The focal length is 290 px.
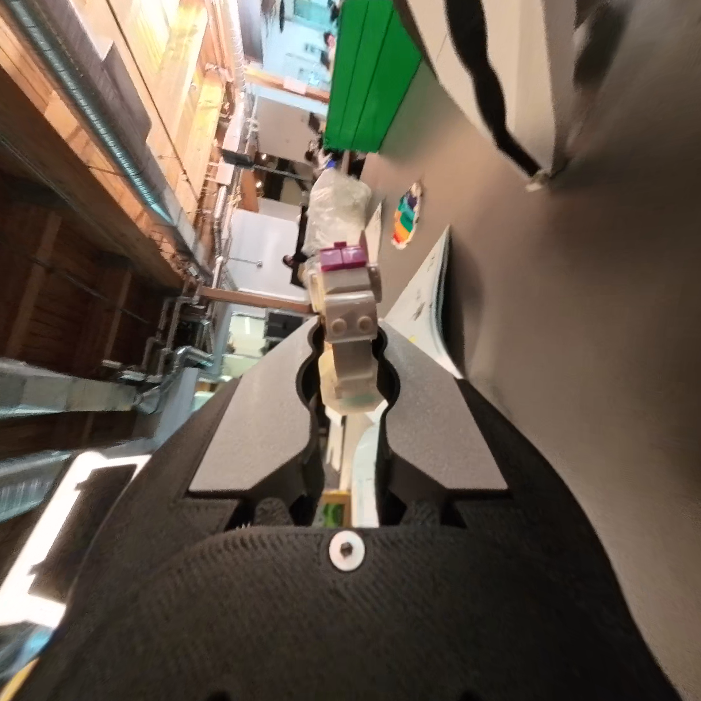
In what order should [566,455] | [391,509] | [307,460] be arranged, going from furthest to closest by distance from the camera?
[391,509], [566,455], [307,460]

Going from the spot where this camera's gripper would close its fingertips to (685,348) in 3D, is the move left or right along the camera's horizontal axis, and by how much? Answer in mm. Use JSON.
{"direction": "right", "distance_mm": 86}

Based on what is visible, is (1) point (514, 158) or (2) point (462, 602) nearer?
(2) point (462, 602)

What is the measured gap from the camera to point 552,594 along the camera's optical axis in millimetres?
45

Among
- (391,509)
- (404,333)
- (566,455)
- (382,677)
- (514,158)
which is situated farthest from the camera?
(404,333)

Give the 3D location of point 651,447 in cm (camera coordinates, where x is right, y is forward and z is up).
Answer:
(8.2, 8.0, -2.6)

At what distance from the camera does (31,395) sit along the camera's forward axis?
7.480 ft

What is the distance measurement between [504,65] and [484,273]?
88 millimetres

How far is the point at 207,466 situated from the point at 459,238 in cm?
19.9

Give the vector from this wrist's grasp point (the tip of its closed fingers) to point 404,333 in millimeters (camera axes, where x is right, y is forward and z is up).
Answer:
(42, 78, -2)

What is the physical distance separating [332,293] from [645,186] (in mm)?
102

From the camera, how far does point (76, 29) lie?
1944 millimetres

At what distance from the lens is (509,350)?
0.138m

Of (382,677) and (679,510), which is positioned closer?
(382,677)

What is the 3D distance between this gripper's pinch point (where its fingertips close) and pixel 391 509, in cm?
13.6

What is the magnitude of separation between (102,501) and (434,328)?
0.543 metres

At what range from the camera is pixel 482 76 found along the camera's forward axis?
122mm

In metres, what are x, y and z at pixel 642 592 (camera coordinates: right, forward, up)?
(0.076, 0.077, -0.063)

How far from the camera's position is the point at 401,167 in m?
0.377

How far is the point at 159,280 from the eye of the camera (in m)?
4.470

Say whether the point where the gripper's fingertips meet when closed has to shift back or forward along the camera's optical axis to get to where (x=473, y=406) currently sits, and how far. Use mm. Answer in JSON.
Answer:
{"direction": "back", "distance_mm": 67}

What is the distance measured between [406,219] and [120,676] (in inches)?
12.60

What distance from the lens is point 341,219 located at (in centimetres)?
50.7

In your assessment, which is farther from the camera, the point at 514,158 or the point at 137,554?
the point at 514,158

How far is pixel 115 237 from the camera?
3322mm

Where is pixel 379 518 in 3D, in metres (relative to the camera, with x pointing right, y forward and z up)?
(0.022, 0.216, -0.124)

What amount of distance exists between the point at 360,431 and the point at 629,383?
32.3 cm
